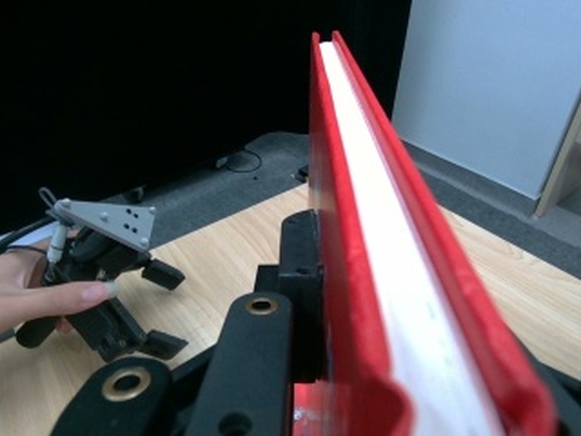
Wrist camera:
(1) Find the distance between the spot at pixel (231, 35) and the camera. In centimetres, please. Roughly is fine. Write numbers in words.
Solution: one hundred forty-three centimetres
(2) How far are the spot at pixel (97, 84) and the spot at pixel (186, 289) from each other? In centimetres, please. Roughly is fine. Write numbers in words.
Solution: one hundred six centimetres
(3) What depth does the camera see the spot at pixel (563, 169) at? In centimetres, please. Roughly is fine. Write numbers in words.
Solution: one hundred thirty-eight centimetres
